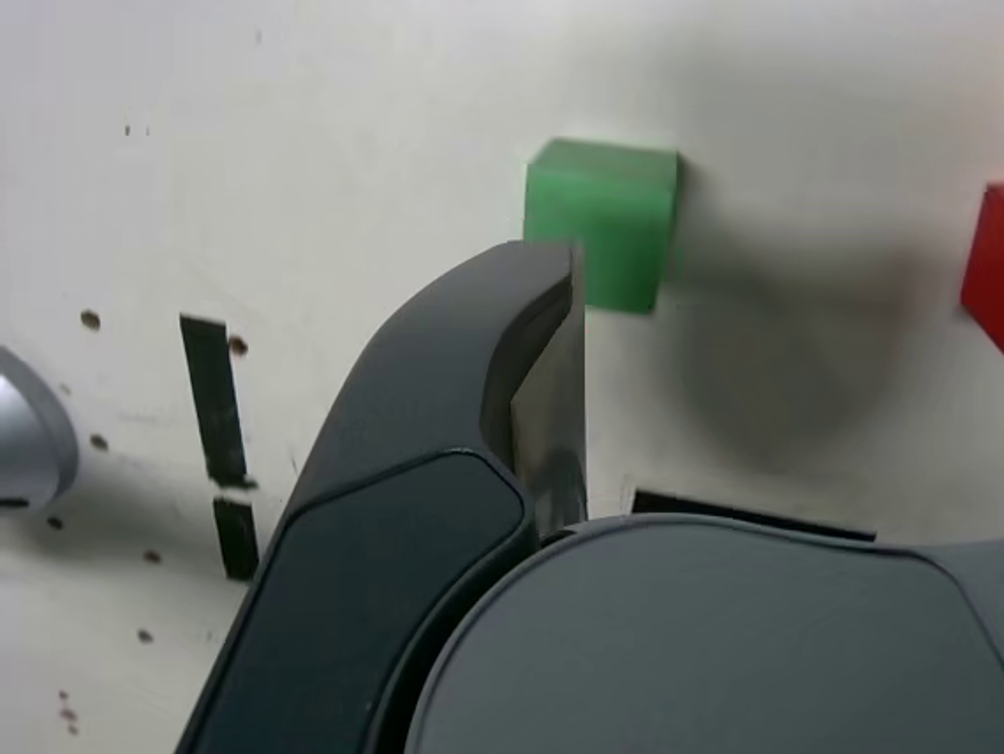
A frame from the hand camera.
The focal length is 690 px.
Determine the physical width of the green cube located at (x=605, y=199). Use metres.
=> 0.039
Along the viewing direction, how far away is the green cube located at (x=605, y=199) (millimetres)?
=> 181
